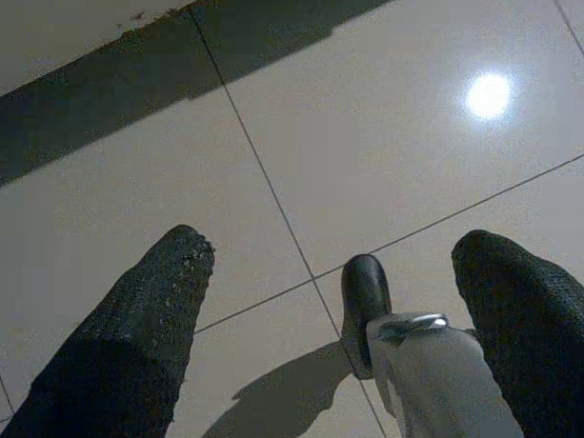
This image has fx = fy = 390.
1. I'd like the distance from the camera to the spot at (x=168, y=121).
26.3 inches.
2. checking depth order, the spot at (x=520, y=355) or the spot at (x=481, y=199) nearer the camera?
The spot at (x=520, y=355).
3. Is the spot at (x=388, y=202) nearer than 36 inches to the camera or not? (yes/no)
Yes.
4. Need depth of the spot at (x=90, y=146) from the camera.
26.8 inches.
5. If I'm looking through this camera, how far away is the spot at (x=506, y=63)?
24.8 inches.
6. Range to the spot at (x=438, y=181)?
24.6 inches.
